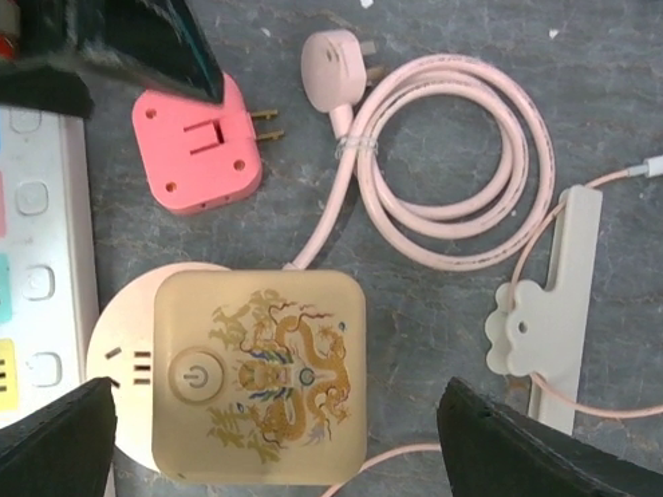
- If the white power strip were pushed straight away from the pink plug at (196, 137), which way would it move from the camera's view, left or right?
- Left
- Suppose someone pokes the pink plug so it slides right in the picture; does it go away from the centre or toward the centre of the frame?
- Toward the centre
- To move the white power strip toward the frame edge it is already nearest, should the wrist yaw right or left?
- Right
